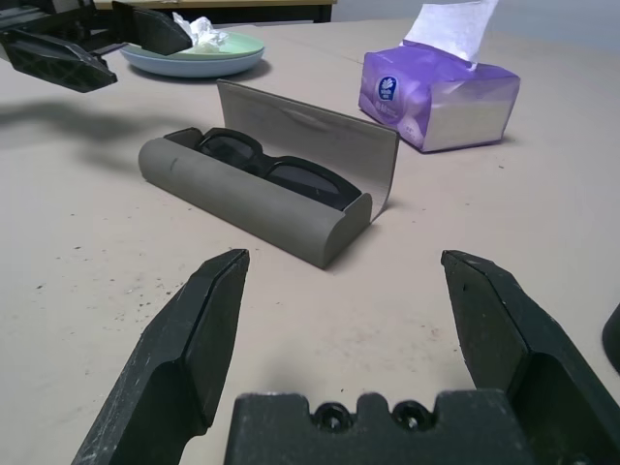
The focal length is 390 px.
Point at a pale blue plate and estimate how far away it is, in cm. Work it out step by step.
Position in the image: (165, 67)
Edge pixels: (129, 62), (257, 63)
Size in pixels = sqrt((257 - 129)**2 + (63 - 62)**2) = 128 px
Physical size ~ 15.9 cm
Depth = focal length * physical size / size in pixels = 390 * 15.9 / 128 = 48.4 cm
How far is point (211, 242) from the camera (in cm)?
22.6
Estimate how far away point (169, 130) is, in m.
0.35
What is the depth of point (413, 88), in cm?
34.1
